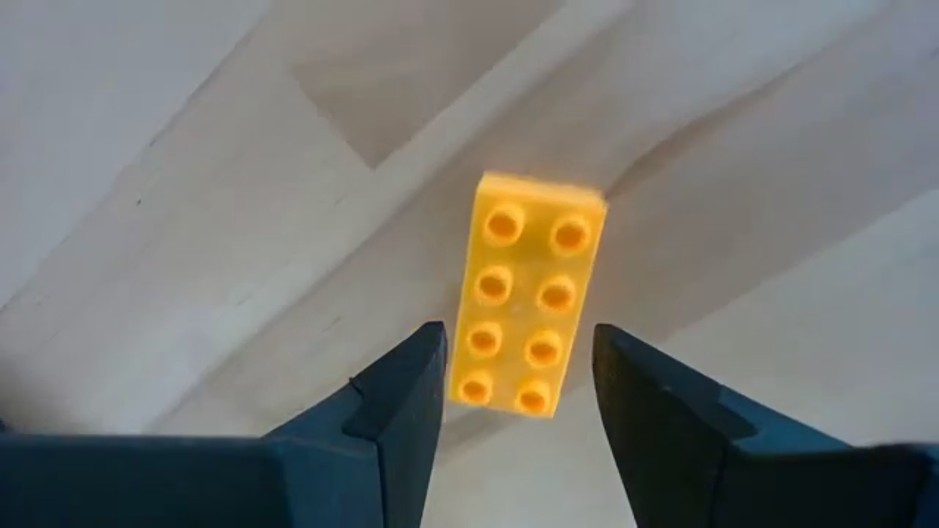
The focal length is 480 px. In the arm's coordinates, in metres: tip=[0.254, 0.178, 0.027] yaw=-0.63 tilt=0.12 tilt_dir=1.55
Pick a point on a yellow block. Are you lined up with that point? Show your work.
Yellow block: at (530, 298)
Going straight down, the gripper lands at: (516, 329)
Error right in the image: about 0.004 m
Error up in the image: about 0.009 m
Image right, in the arm's axes = (cos(yaw), sin(yaw)) = (cos(-0.63), sin(-0.63)) = (0.808, -0.589)
Image up, in the arm's axes = (-sin(yaw), cos(yaw)) = (0.589, 0.808)
Move = error right * image right + error up * image up = 0.004 * (0.808, -0.589) + 0.009 * (0.589, 0.808) = (0.009, 0.005) m
Goal = tip + move = (0.254, 0.178) + (0.009, 0.005) = (0.263, 0.183) m
Distance to move = sqrt(0.009^2 + 0.005^2) = 0.010 m
Lined up (within 0.02 m)? 0.010 < 0.02, so yes
